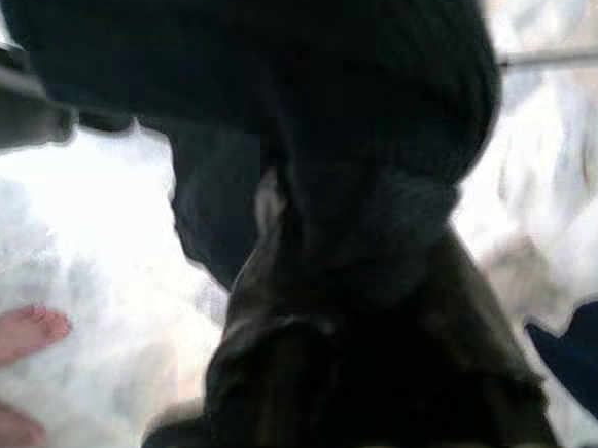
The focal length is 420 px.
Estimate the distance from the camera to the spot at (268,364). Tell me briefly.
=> It's about 0.078 metres away.
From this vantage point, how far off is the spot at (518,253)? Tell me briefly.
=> Approximately 1.002 metres.
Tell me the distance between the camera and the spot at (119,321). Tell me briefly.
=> Roughly 0.801 metres.
